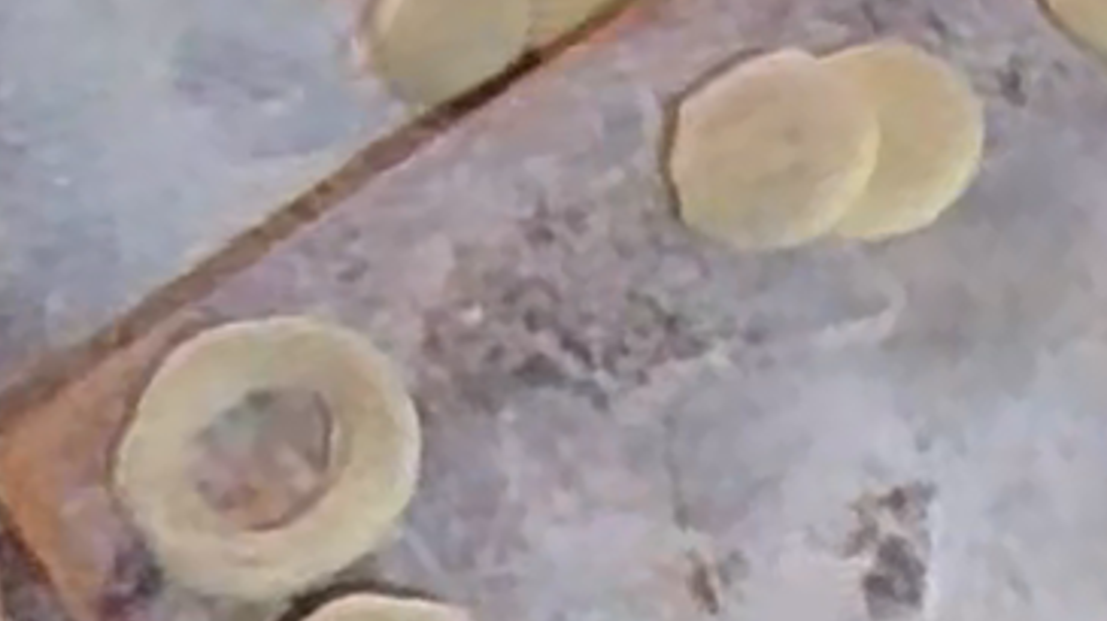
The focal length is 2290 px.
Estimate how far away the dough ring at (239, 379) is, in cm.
49.5
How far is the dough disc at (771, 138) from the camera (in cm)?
52.2
